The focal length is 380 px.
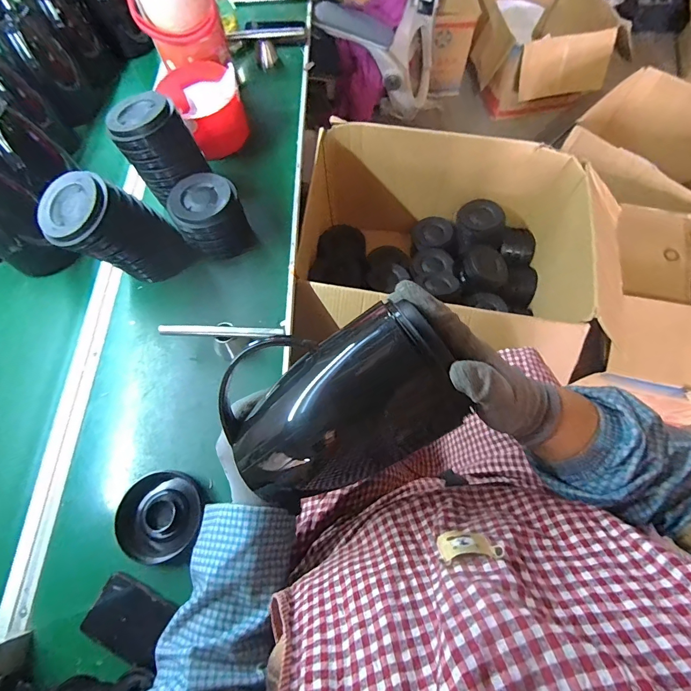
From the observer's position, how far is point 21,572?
20.89 inches

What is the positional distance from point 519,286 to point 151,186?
0.89 meters

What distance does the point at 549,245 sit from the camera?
0.97m

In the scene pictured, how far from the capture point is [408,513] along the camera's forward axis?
0.35m

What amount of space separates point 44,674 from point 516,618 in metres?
0.61

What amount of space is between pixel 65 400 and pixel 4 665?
34.3 centimetres

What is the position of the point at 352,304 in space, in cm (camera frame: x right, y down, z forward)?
(1.4, -8.1, 74.7)

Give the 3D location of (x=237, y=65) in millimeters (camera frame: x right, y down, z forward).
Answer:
(-290, -752, 1014)

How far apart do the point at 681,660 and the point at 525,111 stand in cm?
219.6

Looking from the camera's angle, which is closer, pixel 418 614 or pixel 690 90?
pixel 418 614

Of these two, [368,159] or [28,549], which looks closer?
[28,549]

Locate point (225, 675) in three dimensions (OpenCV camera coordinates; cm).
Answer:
(-9.8, 26.9, 30.8)

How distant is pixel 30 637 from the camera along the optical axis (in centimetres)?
48.0

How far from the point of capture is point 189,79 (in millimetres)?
852

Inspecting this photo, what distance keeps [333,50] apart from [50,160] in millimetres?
967

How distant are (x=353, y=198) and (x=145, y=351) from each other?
29.66 inches

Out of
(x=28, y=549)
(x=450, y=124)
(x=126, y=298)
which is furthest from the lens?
(x=450, y=124)

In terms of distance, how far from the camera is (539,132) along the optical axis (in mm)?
1912

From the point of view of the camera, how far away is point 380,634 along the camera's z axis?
24.2 centimetres

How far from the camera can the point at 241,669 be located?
0.31 metres

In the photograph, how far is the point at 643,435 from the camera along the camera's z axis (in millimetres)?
305

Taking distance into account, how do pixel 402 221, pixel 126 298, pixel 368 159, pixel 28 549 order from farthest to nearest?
pixel 402 221 → pixel 368 159 → pixel 126 298 → pixel 28 549

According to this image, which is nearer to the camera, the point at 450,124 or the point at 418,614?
the point at 418,614
